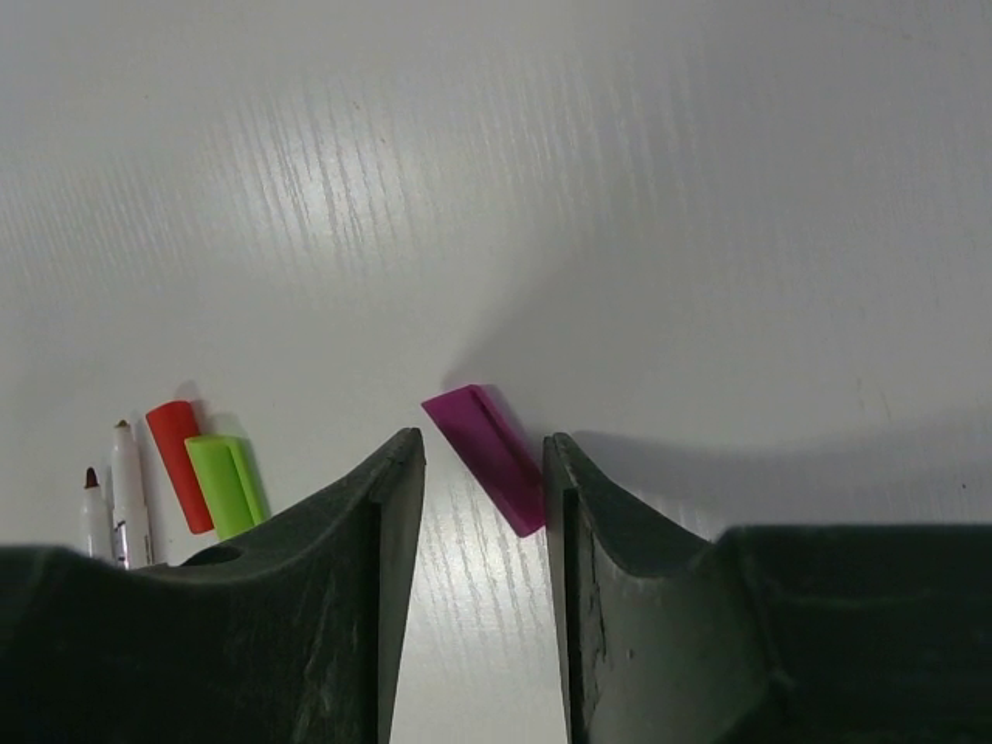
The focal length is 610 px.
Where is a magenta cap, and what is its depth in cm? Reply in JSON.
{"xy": [467, 414], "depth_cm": 15.2}
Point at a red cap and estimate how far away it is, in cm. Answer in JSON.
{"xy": [171, 422], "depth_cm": 18.4}
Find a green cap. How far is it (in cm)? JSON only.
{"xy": [219, 458], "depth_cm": 18.2}
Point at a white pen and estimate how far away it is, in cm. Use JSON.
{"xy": [126, 465], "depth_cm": 19.9}
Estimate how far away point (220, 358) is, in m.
0.182
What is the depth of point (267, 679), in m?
0.060
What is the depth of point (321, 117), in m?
0.155
